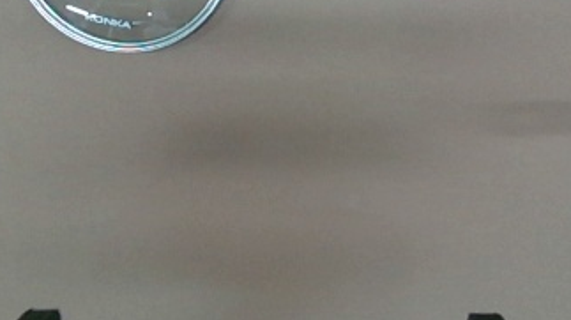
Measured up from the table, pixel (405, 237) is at 0.0 centimeters.
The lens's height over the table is 53.8 centimeters.
